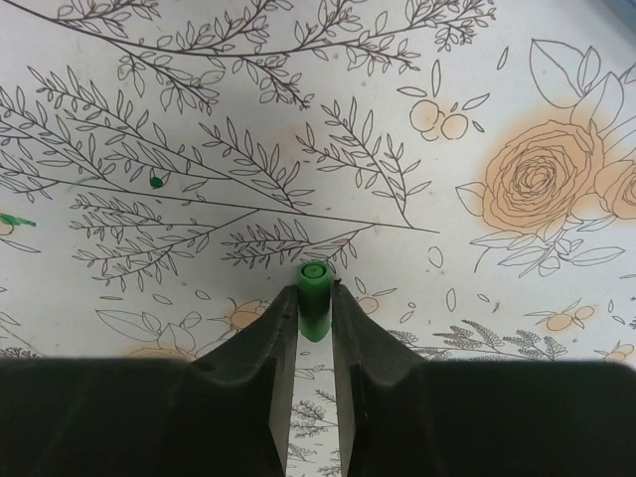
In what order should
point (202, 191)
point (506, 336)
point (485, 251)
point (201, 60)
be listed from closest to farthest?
point (201, 60), point (202, 191), point (485, 251), point (506, 336)

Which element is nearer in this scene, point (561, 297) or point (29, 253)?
point (29, 253)

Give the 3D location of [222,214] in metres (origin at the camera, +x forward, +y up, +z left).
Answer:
(0.130, 0.010, 0.032)

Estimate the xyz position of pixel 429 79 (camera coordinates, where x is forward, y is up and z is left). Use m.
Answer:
(0.110, 0.046, -0.032)

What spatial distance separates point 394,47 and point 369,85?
0.012 metres

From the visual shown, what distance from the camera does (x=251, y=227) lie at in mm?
134

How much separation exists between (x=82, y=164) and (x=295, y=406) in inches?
5.68

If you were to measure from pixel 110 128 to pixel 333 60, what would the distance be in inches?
2.61

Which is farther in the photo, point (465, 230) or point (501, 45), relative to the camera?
point (465, 230)

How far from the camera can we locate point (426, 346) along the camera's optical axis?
0.175 m

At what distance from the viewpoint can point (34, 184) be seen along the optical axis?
11.9cm

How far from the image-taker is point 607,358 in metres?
0.190

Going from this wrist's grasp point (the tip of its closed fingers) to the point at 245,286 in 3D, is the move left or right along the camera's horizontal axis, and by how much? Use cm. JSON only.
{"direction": "left", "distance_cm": 2.6}

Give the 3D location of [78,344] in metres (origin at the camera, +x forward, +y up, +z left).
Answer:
(0.160, -0.042, 0.099)

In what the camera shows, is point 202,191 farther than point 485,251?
No

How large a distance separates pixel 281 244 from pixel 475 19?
0.291 ft

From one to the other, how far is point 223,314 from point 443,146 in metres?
0.103

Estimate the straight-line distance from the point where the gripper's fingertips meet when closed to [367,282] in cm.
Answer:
2.1

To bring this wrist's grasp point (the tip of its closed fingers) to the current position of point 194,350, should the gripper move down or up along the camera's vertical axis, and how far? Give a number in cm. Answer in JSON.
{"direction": "down", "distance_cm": 2.7}

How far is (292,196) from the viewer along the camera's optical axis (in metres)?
0.128

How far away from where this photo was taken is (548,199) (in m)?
0.135

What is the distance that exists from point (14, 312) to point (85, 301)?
0.093 feet

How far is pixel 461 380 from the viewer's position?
33mm

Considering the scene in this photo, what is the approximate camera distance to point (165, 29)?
99mm

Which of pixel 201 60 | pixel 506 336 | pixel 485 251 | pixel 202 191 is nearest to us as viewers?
pixel 201 60

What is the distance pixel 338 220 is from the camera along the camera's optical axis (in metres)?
0.135

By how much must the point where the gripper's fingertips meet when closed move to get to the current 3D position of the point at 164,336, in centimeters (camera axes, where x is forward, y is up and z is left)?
(1.1, -1.9, 6.2)
